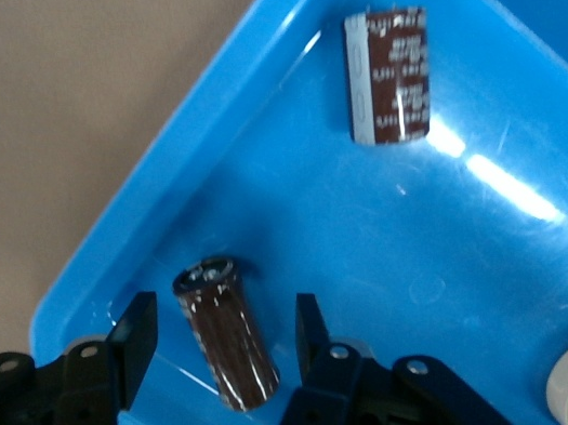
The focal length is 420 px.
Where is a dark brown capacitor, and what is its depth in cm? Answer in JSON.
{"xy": [208, 290], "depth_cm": 16.4}
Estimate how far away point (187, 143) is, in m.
0.149
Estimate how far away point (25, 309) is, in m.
0.204
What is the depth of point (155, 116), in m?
0.179
